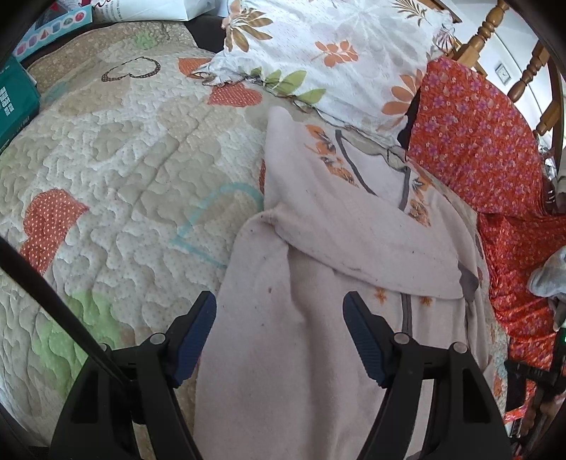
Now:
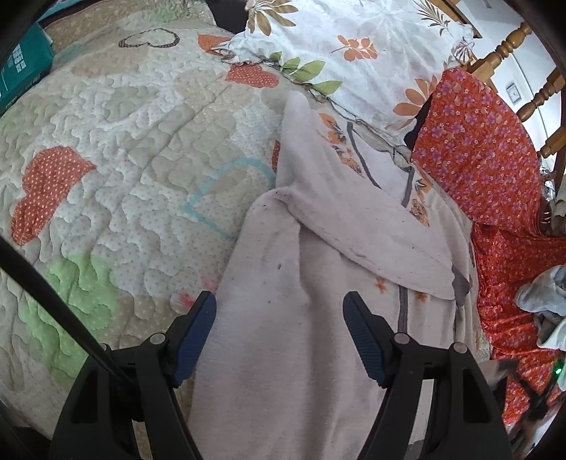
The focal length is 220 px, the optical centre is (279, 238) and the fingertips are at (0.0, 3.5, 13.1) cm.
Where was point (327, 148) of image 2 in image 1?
[314, 161]
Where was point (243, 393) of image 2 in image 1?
[242, 413]
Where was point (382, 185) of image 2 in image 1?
[376, 191]
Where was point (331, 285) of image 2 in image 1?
[325, 304]
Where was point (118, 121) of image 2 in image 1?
[106, 159]
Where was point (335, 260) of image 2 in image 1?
[328, 277]
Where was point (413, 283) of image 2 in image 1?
[415, 288]
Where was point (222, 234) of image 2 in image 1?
[212, 262]
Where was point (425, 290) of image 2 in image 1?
[429, 293]
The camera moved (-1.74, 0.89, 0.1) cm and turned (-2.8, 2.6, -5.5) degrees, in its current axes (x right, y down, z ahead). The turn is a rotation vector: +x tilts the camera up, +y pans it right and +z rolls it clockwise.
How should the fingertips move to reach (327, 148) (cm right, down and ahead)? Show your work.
Same point in image 1: (314, 161)
Lens distortion: small
Corrected for the turn = (314, 161) rotated by (2.8, -2.6, 5.5) degrees = (312, 153)
Disparity in x = 312 - 327 = -15 px
Pixels from centre = 312 - 279 = 33 px
Depth = (focal length * move right - pixels from centre * move ahead) / disparity = (220 * (-1.74) - 33 * 0.1) / (-15) = (-382.8 - 3.3) / (-15) = -386.1 / (-15) = 25.7 cm
Right of the camera ≈ 6.0 cm
Down from the camera ≈ -11.5 cm
From the fingertips = (right, down, depth) - fingertips = (6.0, -11.5, 25.7) - (0.0, 3.5, 13.1) = (6.0, -15.0, 12.6) cm
Between the fingers? no
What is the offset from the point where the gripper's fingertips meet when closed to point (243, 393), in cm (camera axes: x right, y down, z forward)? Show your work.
Same point in image 1: (242, 413)
Lens distortion: too large to triangulate
Depth by eye ≈ 11.4 cm
Right of the camera ≈ -2.3 cm
Down from the camera ≈ 9.9 cm
From the fingertips = (right, down, depth) - fingertips = (-2.3, 9.9, 11.4) - (0.0, 3.5, 13.1) = (-2.3, 6.4, -1.7) cm
Between the fingers? no
